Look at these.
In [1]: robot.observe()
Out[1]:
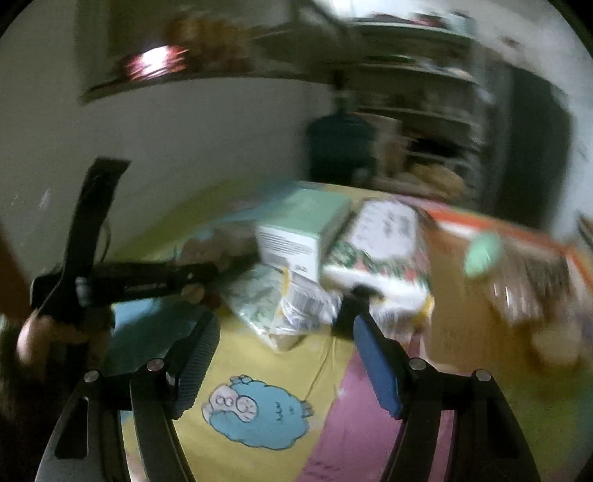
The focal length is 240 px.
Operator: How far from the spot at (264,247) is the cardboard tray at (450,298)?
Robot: roughly 0.189 meters
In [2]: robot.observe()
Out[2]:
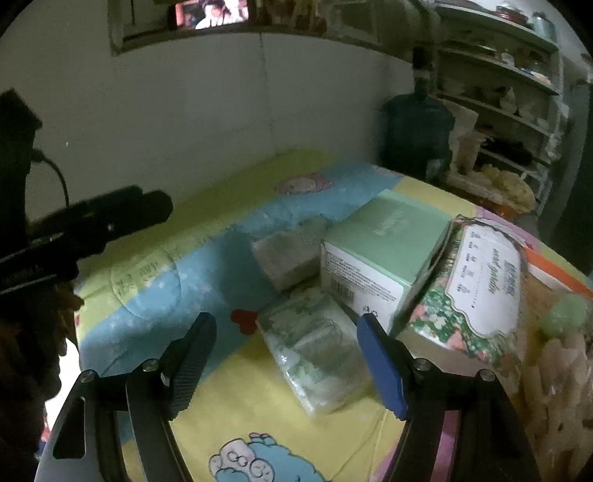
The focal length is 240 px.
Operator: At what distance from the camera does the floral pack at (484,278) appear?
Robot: roughly 0.117 meters
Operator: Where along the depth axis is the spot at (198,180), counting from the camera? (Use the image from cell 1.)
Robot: roughly 0.477 meters
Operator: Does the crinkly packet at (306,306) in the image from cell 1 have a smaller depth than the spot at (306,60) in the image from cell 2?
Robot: yes
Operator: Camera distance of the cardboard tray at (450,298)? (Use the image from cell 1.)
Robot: roughly 0.195 meters
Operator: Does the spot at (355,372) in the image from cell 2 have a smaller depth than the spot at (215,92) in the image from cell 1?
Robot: yes
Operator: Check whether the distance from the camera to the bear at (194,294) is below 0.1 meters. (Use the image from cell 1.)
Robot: no
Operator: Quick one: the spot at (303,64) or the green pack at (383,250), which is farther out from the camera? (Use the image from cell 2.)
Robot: the spot at (303,64)
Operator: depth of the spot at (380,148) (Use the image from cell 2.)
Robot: roughly 0.865 meters
